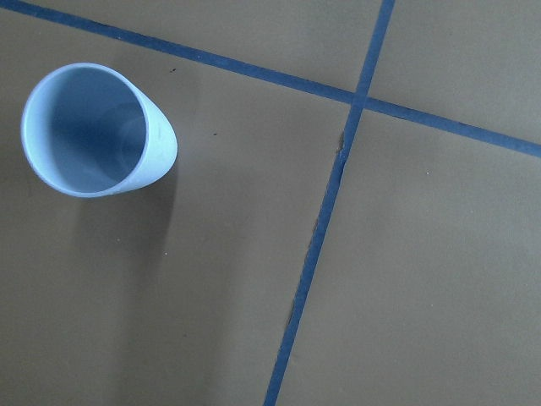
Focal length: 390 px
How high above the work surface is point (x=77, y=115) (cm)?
6.1 cm.

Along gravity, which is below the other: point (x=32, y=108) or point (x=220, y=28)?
Point (x=220, y=28).

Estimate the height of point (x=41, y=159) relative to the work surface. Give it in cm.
9.7 cm.

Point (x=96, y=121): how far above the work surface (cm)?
3.5 cm.

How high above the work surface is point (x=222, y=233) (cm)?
0.0 cm.

